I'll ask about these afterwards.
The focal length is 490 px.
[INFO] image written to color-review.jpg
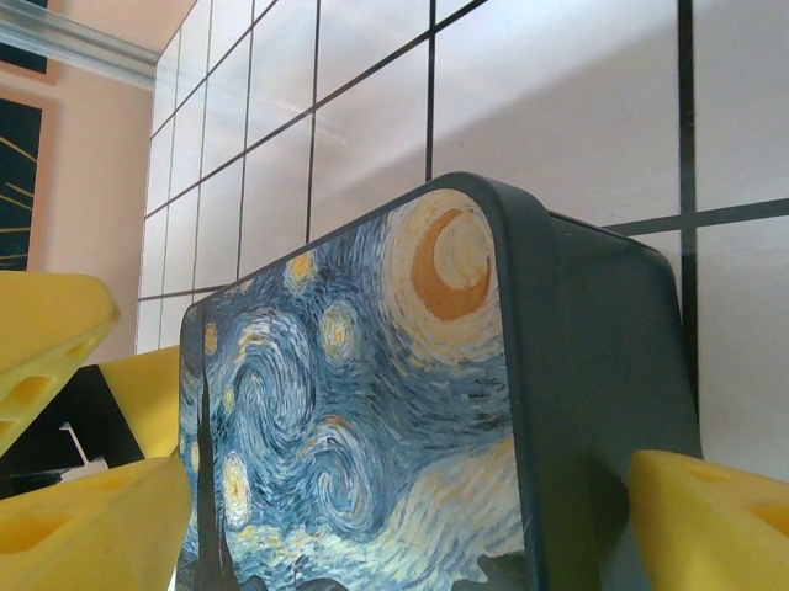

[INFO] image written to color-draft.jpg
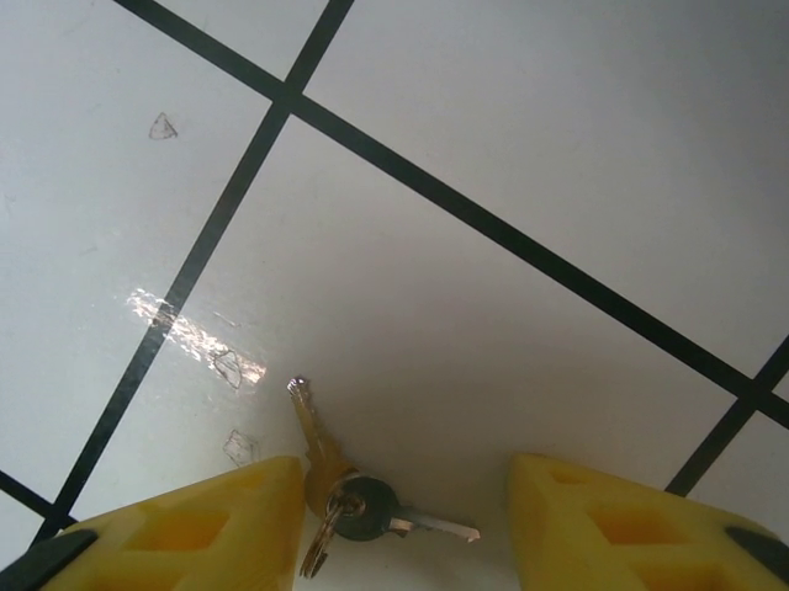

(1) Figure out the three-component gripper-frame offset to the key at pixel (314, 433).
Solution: It's 1.8 centimetres to the left, 0.6 centimetres up and 0.6 centimetres forward.
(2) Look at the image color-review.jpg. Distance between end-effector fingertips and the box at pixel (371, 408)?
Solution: 1.6 centimetres, roughly.
